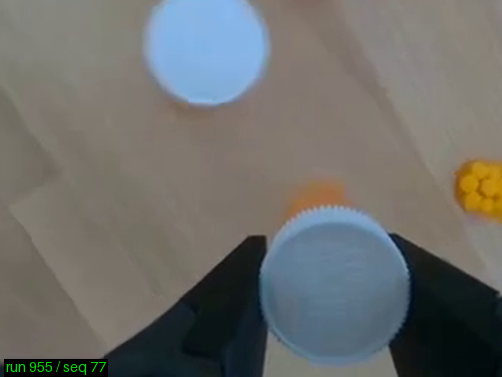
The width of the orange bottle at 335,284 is 1.0 inches.
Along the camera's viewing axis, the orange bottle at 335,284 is 3.2 inches out.
